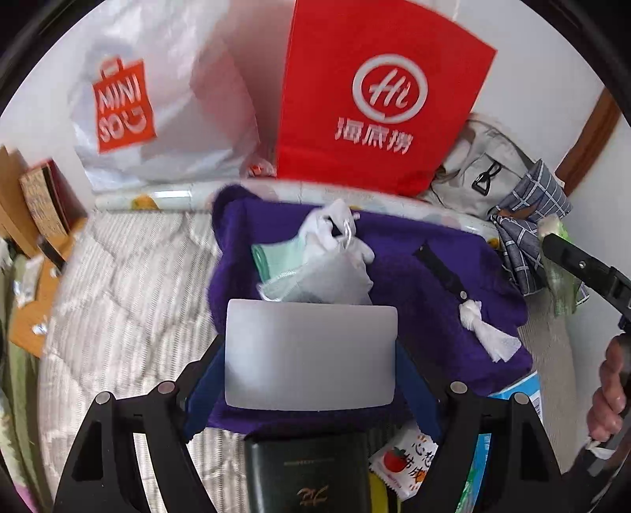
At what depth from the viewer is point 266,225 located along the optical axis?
239 mm

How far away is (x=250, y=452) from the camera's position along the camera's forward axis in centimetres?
11.1

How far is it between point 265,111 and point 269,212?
0.160 m

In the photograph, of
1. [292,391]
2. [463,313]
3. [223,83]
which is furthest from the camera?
[463,313]

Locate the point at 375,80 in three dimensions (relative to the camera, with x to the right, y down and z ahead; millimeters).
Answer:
(67, -202, 187)

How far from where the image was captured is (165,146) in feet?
0.616

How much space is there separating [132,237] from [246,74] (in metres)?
0.244

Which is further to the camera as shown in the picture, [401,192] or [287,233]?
[401,192]

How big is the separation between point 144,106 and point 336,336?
0.250 meters

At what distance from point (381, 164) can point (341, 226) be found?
0.424 ft

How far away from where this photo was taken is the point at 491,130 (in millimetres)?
231

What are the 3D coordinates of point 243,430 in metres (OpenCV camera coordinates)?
(-0.046, 0.105, 0.134)

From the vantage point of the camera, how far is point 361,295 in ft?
0.663

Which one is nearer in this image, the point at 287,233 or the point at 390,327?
the point at 390,327

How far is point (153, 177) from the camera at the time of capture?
0.217 meters

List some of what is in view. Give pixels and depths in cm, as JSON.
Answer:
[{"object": "pale grey foam block", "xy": [310, 355], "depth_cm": 10.1}, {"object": "knotted white tissue", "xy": [489, 332], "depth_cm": 20.9}, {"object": "dark box", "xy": [312, 474], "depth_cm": 10.7}, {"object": "white Miniso plastic bag", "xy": [158, 103], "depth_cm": 14.4}, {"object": "purple fleece cloth", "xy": [426, 284], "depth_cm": 26.3}]

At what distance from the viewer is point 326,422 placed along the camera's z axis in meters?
0.146

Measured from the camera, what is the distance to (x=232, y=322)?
0.102 meters
